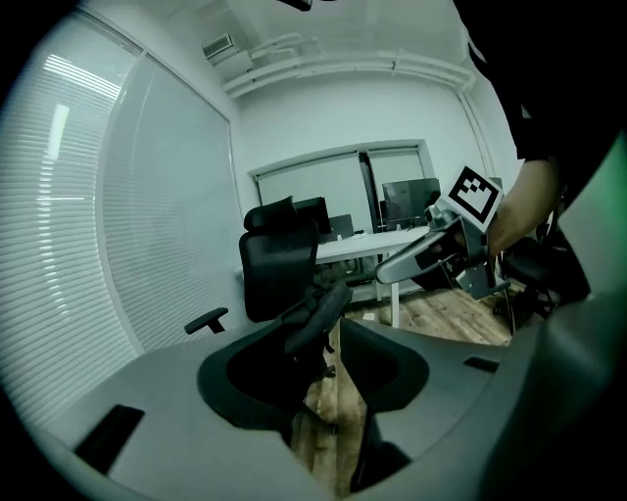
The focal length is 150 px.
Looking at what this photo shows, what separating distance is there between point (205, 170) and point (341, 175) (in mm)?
1506

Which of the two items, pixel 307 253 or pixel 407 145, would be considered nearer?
pixel 307 253

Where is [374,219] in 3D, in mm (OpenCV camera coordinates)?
(800, -374, 1848)

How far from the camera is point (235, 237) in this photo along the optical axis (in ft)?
4.389

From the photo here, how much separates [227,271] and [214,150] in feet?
3.838

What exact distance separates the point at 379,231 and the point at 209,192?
1.936 meters

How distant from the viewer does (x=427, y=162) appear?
60.04 inches

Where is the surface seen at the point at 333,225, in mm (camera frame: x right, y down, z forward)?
(220, -251, 1627)

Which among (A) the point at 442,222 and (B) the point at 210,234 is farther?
(B) the point at 210,234

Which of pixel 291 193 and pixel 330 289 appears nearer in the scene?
pixel 330 289

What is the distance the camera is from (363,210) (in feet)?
5.935

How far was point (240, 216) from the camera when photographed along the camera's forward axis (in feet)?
4.840

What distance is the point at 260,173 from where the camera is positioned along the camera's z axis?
1828mm

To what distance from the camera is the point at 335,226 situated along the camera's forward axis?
64.11 inches

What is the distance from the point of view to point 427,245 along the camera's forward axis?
152 millimetres

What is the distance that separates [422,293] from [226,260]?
220.0 cm

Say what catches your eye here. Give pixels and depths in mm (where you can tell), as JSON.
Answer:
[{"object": "wooden floor", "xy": [323, 405]}, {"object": "office chair", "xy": [277, 273], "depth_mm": 795}]

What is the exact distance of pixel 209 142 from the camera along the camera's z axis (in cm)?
103.8
